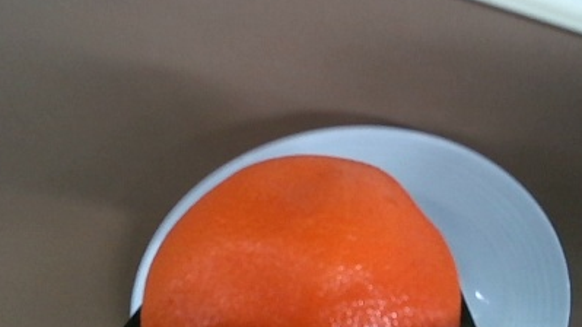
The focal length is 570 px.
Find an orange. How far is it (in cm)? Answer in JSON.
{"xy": [302, 297], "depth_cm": 10.4}
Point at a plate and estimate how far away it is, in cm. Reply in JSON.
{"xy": [503, 241], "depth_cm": 27.7}
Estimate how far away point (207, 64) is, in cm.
26.6
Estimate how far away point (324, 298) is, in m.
0.104
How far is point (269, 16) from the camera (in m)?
0.261
